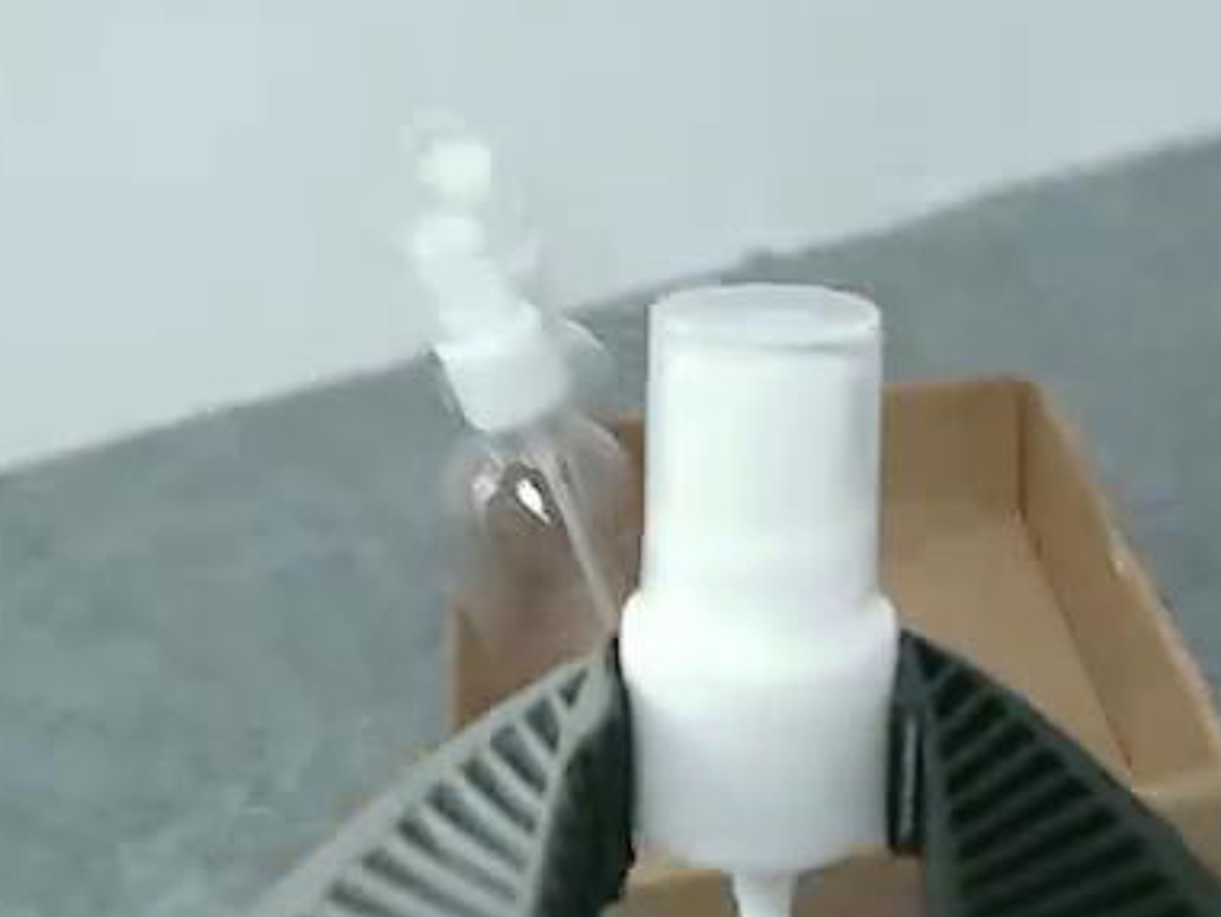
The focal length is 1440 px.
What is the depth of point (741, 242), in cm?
59.5
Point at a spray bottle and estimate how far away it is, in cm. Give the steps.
Location: (754, 642)
Opposite edges: (636, 743), (886, 743)
Size in pixels = 886 - 636 = 250 px
Physical size ~ 2.1 cm
Distance from the camera = focal length * physical size / size in pixels = 1440 * 2.1 / 250 = 12.1 cm
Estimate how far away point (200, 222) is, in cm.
52.2
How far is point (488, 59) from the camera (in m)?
0.517
